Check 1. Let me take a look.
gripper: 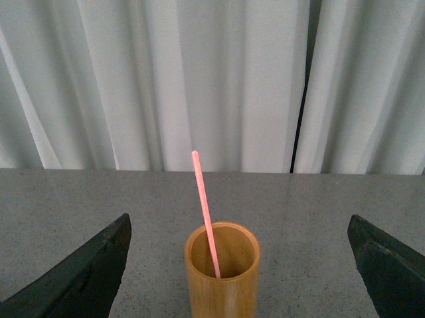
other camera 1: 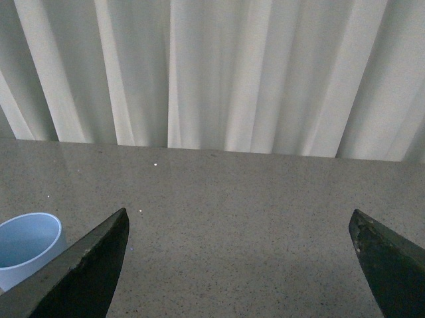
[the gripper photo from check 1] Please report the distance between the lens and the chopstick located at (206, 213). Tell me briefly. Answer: The camera is 306 mm from the chopstick located at (206, 213).
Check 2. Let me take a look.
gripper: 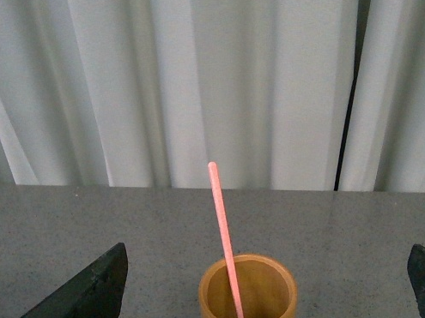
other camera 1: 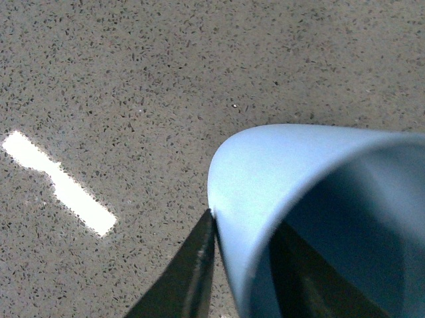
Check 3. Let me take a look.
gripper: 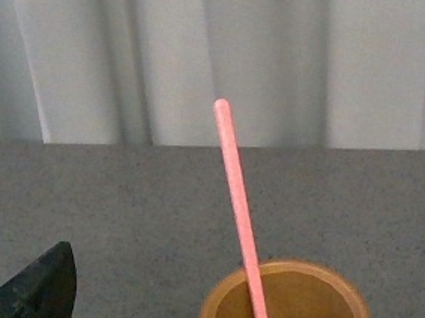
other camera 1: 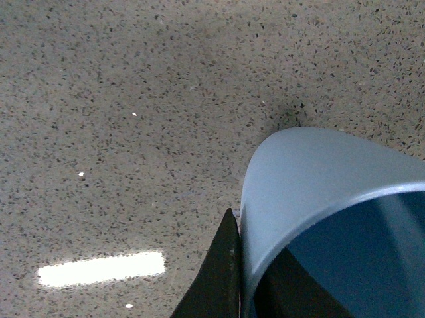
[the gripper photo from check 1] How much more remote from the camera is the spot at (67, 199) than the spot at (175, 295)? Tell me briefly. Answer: Approximately 198 mm.
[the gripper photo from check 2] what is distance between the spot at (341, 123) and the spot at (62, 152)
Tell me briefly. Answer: About 528 mm apart.
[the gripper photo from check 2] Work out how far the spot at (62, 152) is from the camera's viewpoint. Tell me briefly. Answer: The spot at (62, 152) sits about 687 mm away.
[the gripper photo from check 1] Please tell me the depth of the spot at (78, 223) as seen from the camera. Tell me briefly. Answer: That's 508 mm.
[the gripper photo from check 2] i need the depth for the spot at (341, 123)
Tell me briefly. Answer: I'd say 583 mm.
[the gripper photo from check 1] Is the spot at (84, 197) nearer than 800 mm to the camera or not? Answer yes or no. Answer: Yes.
